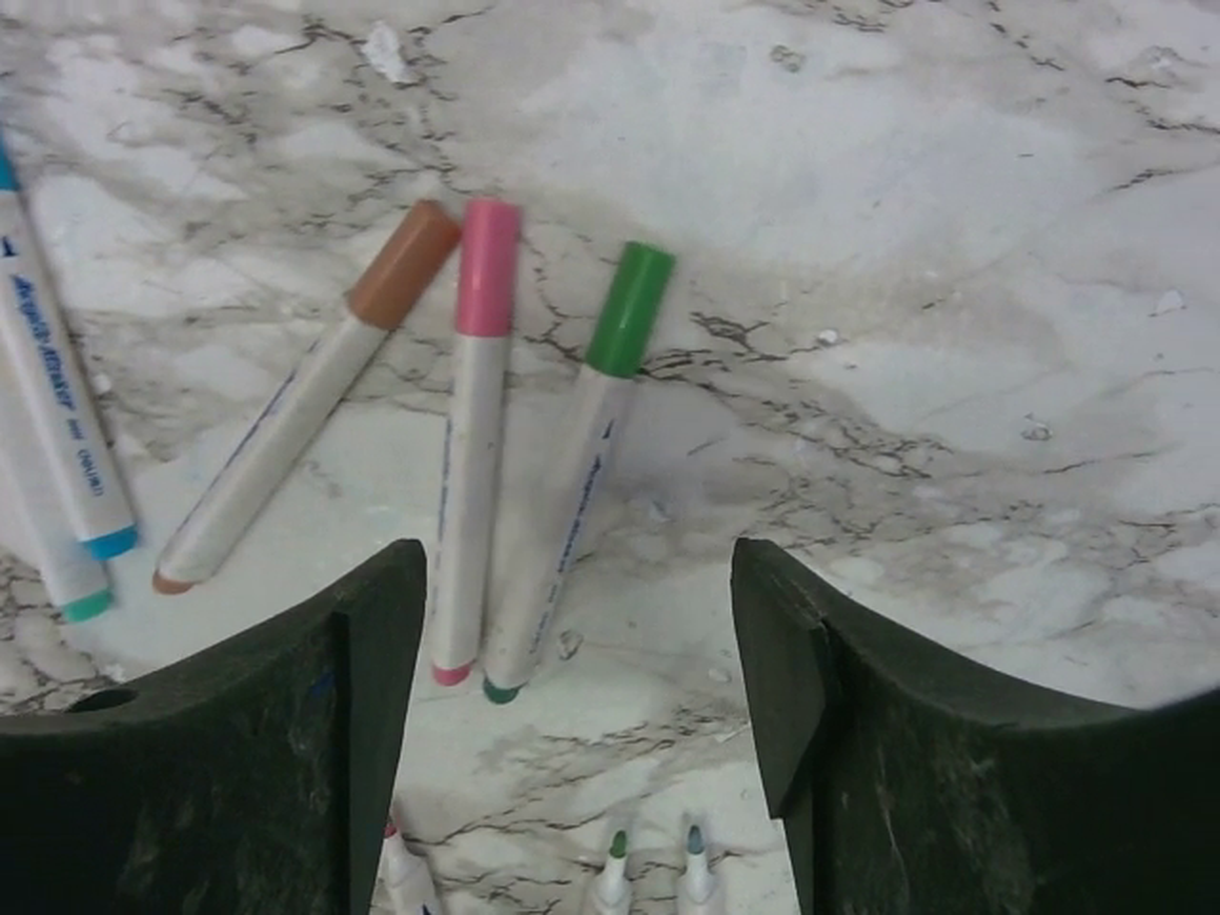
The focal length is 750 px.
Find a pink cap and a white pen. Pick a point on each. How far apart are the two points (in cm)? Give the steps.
Pink cap: pixel (492, 220), depth ≈ 16.7 cm
White pen: pixel (48, 372), depth ≈ 18.1 cm
Difference in the image plane ≈ 11.6 cm
Depth difference = 18.1 - 16.7 = 1.4 cm
Straight-line distance = √(difference in the image plane² + depth difference²) = √(11.6² + 1.4²) = 11.7 cm
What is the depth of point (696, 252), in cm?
17.7
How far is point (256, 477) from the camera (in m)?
0.19
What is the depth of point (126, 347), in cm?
18.8
